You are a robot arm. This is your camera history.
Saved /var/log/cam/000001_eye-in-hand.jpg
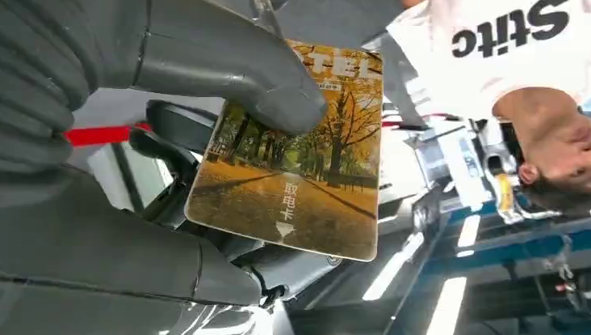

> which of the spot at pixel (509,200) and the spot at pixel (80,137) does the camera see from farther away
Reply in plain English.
The spot at pixel (509,200) is deeper.
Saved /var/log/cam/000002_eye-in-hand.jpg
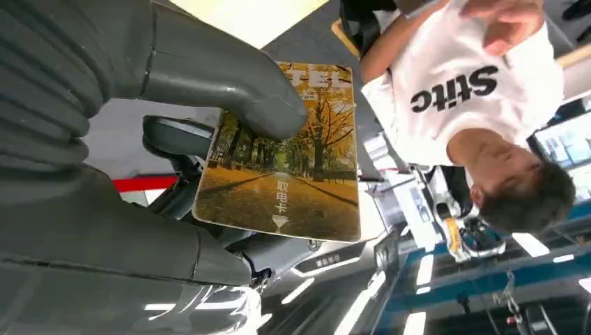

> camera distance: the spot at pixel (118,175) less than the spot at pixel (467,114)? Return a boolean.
false
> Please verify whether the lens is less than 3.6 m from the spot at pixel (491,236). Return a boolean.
true
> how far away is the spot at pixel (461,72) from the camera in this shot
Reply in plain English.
Maybe 0.80 m.
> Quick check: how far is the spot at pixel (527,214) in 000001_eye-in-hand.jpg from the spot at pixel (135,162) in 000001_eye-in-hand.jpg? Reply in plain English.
Best guess: 3.10 m.
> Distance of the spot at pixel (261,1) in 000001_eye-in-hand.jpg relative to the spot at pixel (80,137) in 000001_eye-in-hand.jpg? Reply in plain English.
approx 1.44 m
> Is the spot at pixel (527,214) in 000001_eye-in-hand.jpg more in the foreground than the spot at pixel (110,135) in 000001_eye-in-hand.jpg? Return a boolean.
false
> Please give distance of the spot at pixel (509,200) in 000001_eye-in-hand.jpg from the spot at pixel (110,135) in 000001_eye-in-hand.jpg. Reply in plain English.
Close to 1.81 m.
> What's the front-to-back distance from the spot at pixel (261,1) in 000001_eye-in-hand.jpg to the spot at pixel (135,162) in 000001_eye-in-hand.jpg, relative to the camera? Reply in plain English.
The gap is 1.27 m.
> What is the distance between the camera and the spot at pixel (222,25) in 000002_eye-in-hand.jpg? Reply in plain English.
0.53 m, roughly.
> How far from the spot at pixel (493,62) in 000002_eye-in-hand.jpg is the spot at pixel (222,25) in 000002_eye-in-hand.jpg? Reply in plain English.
About 0.68 m apart.
